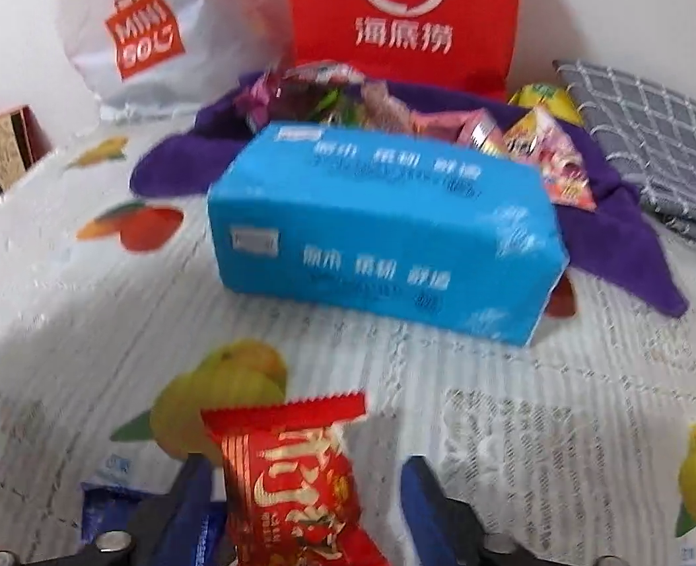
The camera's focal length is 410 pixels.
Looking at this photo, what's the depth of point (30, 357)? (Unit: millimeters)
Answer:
164
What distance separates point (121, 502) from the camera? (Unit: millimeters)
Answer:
101
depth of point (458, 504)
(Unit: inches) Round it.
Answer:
3
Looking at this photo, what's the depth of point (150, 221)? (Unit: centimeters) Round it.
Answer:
25
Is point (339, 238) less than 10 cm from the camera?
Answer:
nope
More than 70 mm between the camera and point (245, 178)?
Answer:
yep
